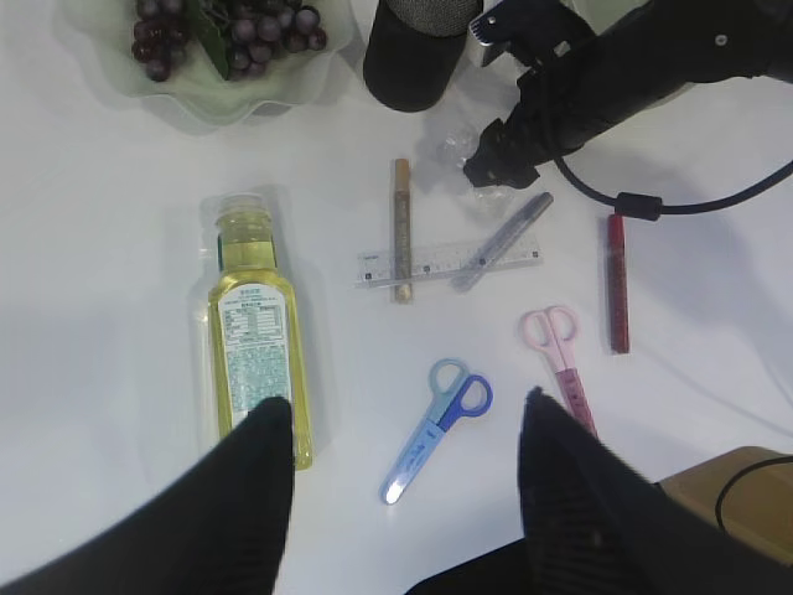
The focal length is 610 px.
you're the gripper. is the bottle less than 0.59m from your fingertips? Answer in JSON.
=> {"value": true}
